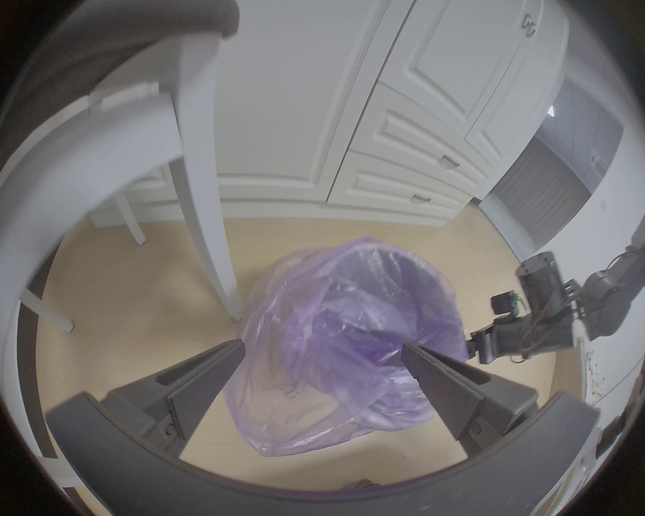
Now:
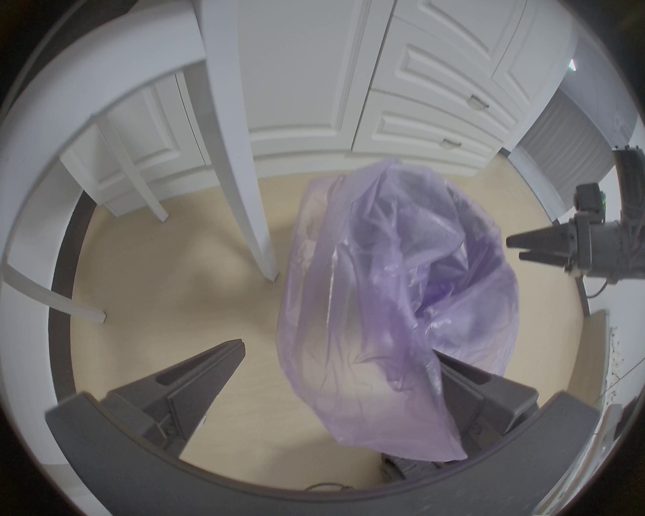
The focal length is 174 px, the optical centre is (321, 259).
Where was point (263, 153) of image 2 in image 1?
[244, 196]
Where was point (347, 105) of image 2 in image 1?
[325, 162]
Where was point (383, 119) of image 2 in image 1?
[358, 177]
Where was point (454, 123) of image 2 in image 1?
[424, 181]
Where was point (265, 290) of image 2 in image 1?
[228, 329]
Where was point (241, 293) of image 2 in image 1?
[205, 329]
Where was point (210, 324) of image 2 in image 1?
[172, 355]
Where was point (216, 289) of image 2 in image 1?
[182, 322]
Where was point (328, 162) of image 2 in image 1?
[304, 210]
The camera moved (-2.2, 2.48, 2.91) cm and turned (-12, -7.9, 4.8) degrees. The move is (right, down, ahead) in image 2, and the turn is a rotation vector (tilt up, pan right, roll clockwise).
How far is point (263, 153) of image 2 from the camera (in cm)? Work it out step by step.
Match in image 1: (244, 196)
Lens distortion: too large to triangulate
Depth by eye ≈ 39.6 cm
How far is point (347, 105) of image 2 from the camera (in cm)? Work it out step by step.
Match in image 1: (325, 162)
Lens distortion: too large to triangulate
Depth by eye ≈ 32.9 cm
